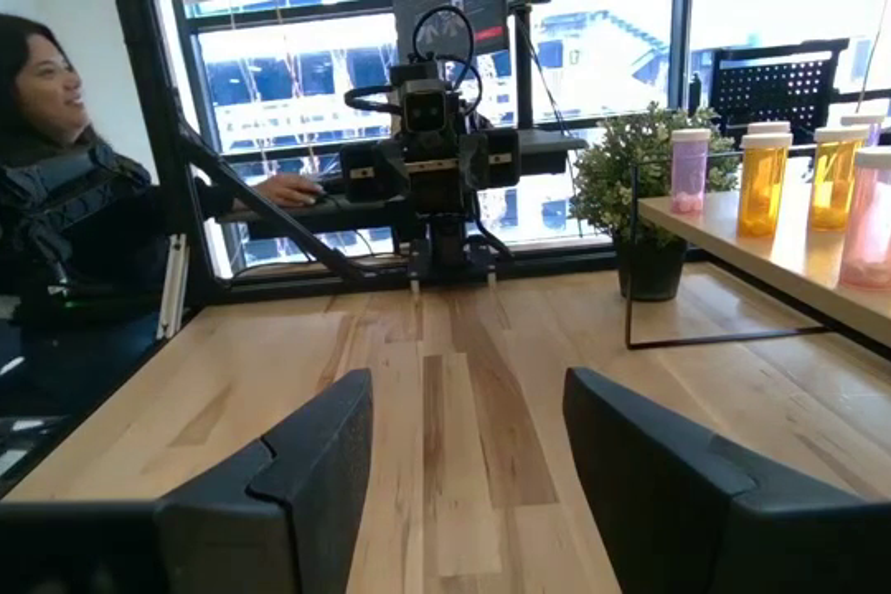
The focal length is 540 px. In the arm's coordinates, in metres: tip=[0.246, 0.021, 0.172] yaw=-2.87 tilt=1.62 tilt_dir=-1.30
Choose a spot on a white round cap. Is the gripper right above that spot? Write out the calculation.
White round cap: pixel (880, 157)
Spot straight below the gripper: below the picture
Error right in the picture ~ 0.182 m
Error up in the picture ~ 0.131 m
Picture right, in the arm's axes = (cos(yaw), sin(yaw)) = (cos(-2.87), sin(-2.87)) = (-0.963, -0.268)
Picture up, in the arm's axes = (-sin(yaw), cos(yaw)) = (0.268, -0.963)
Move = error right * picture right + error up * picture up = 0.182 * (-0.963, -0.268) + 0.131 * (0.268, -0.963) = (-0.140, -0.175) m
Goal = tip + move = (0.246, 0.021) + (-0.140, -0.175) = (0.106, -0.154) m
Distance to move = sqrt((-0.140)**2 + (-0.175)**2) = 0.224 m
Lined up (within 0.02 m)? 0.224 >= 0.02, so no
